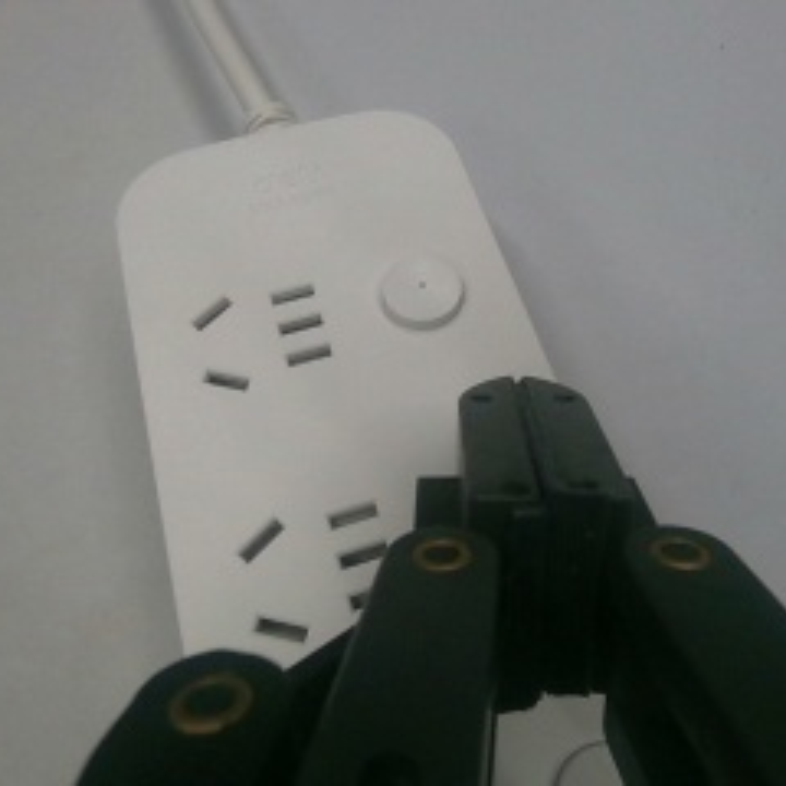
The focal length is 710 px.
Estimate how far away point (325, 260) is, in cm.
13.1
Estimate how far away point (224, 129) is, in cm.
18.4
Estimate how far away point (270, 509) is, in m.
0.111
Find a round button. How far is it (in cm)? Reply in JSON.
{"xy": [420, 286], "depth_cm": 12.7}
